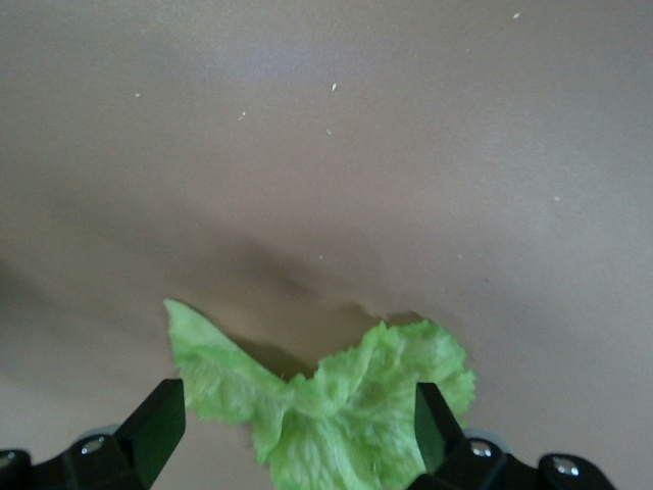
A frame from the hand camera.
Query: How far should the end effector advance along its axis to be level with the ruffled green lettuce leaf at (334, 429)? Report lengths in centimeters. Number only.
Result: 3.2
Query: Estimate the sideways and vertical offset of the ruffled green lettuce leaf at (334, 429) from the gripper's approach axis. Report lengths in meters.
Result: right by 0.014 / down by 0.037
